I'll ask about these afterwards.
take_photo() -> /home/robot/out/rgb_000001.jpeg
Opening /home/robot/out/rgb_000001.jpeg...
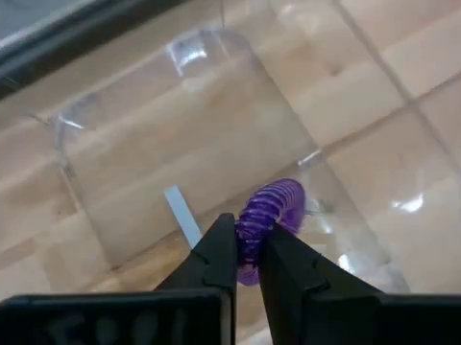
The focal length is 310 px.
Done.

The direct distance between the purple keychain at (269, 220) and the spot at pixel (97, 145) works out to 149 mm.
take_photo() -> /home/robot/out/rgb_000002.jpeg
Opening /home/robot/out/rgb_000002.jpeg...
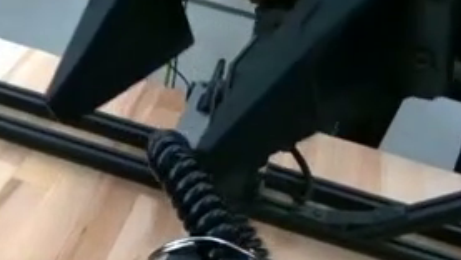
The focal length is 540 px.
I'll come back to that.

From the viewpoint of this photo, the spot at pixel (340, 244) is 561 mm away.
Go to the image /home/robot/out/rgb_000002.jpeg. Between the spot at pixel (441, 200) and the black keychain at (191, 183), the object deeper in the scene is the spot at pixel (441, 200).
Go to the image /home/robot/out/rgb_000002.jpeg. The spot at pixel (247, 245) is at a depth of 110 mm.
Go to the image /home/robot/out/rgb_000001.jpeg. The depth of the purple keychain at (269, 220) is 98 mm.
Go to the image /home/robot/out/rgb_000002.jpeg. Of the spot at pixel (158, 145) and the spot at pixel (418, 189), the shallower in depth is the spot at pixel (158, 145).
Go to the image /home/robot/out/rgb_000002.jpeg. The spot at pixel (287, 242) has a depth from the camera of 552 mm.
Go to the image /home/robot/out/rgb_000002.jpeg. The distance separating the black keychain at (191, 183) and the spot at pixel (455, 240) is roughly 537 mm.
